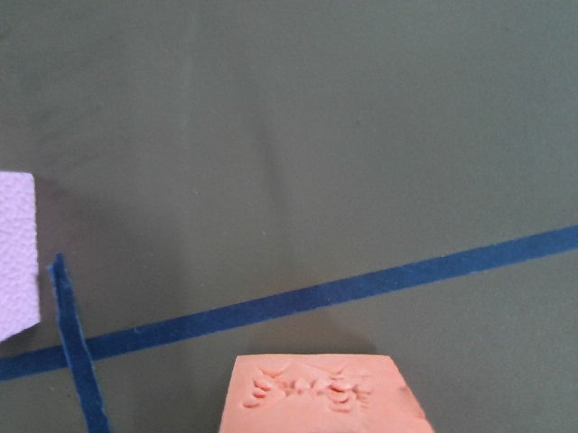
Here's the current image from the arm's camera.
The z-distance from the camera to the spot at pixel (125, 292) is 17.0 cm.
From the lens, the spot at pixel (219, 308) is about 17.1 cm away.
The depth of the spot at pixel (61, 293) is 16.9 cm.
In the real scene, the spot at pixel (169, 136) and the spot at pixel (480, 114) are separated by 12.5 cm, point to point.
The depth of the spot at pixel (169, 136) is 16.7 cm.
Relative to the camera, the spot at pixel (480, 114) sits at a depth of 16.8 cm.
